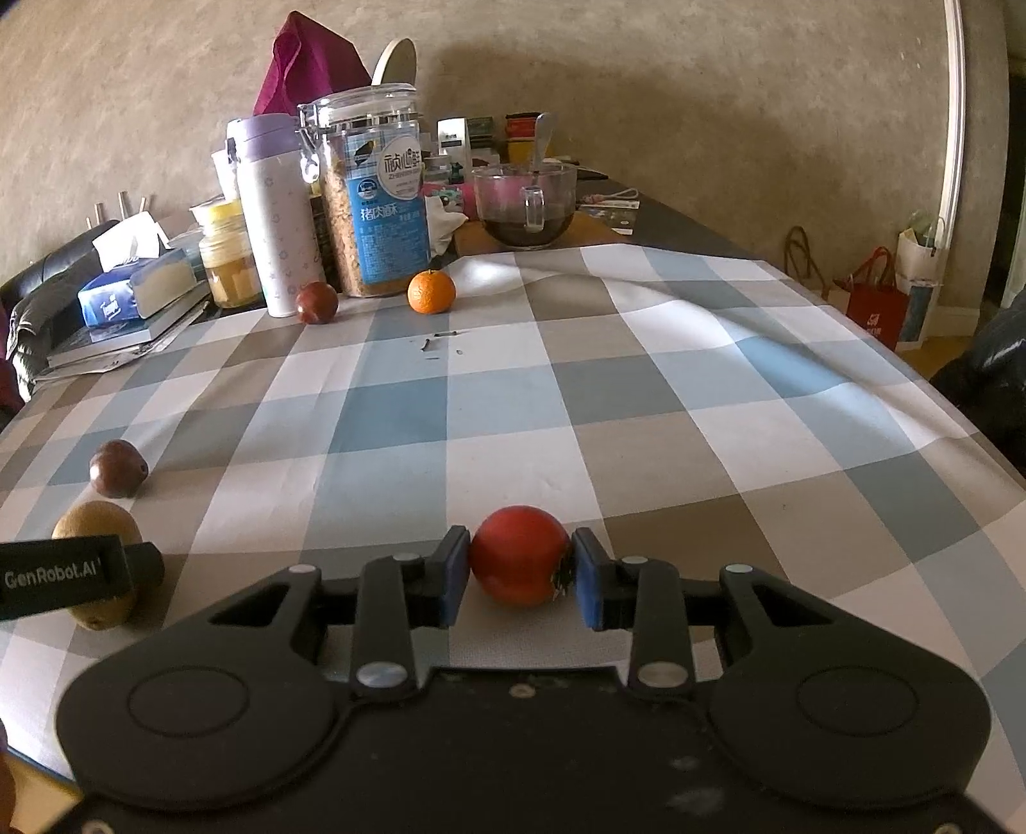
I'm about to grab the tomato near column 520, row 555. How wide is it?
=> It measures about 0.03 m.
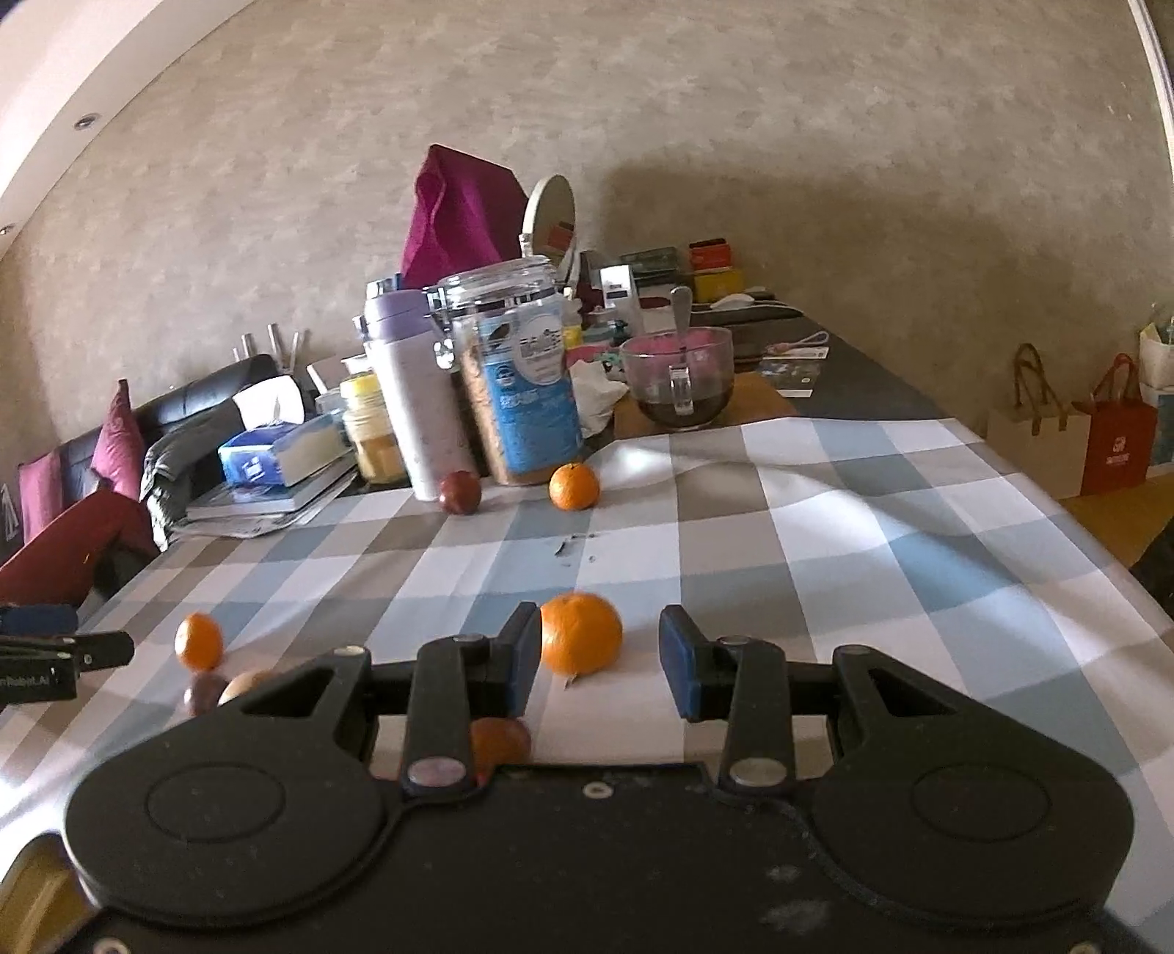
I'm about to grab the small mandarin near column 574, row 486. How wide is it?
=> It measures about 0.04 m.
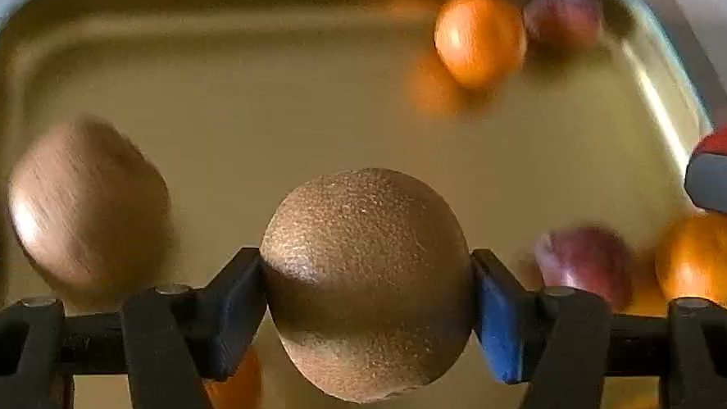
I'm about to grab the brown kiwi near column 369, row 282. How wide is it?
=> It measures about 0.04 m.
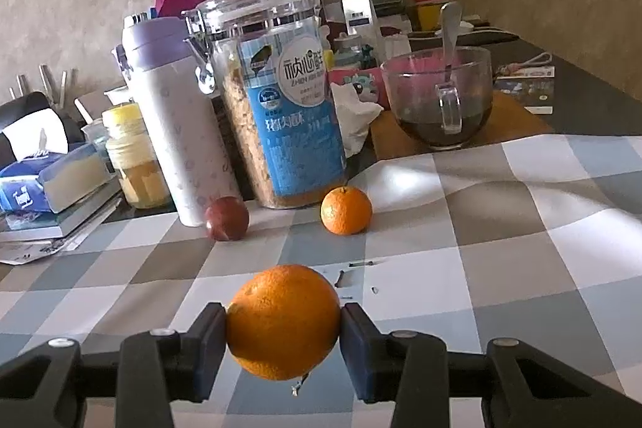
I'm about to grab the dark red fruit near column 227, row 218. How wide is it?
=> It measures about 0.04 m.
